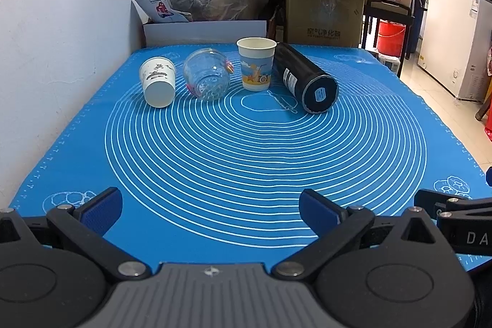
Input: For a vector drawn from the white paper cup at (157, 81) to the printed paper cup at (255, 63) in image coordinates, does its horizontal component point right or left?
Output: right
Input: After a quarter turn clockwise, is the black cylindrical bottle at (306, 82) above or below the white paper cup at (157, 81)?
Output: below
